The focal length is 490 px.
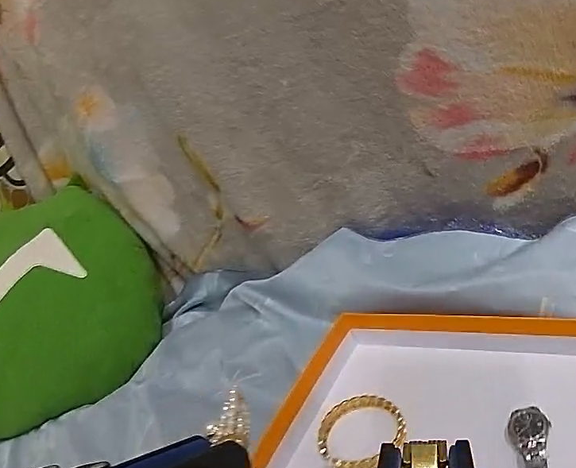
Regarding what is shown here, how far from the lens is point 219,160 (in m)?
0.463

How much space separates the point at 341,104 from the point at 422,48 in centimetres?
8.3

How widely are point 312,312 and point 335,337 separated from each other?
0.063m

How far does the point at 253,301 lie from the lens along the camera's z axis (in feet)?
1.562

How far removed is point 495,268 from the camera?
12.41 inches

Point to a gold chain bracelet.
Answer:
(361,433)

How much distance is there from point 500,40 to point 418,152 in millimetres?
114

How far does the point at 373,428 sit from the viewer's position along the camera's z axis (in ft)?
0.961

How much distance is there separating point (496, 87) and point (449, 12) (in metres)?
0.062

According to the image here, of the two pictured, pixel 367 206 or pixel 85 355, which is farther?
pixel 85 355

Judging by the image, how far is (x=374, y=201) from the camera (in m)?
0.421

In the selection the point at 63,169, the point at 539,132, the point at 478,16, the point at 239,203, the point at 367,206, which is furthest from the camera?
the point at 63,169

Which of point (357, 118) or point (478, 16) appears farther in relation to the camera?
point (357, 118)

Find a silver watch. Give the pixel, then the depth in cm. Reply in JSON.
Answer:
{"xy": [535, 465], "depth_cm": 21.1}

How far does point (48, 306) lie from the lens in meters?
0.514

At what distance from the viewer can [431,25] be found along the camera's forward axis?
0.988 ft

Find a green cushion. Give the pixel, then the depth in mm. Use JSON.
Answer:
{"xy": [34, 322], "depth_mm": 505}

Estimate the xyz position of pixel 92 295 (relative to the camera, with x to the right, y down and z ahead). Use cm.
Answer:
(-22.6, 5.8, 53.1)

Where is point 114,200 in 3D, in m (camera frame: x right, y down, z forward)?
(-0.217, -0.049, 0.588)

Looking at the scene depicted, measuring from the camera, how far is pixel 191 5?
376 mm
